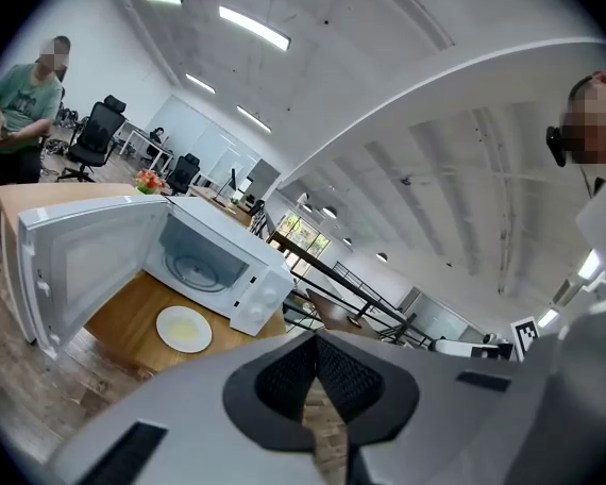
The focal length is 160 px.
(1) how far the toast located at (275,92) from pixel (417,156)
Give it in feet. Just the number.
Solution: Toast not found.
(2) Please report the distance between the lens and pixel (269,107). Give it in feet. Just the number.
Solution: 12.1
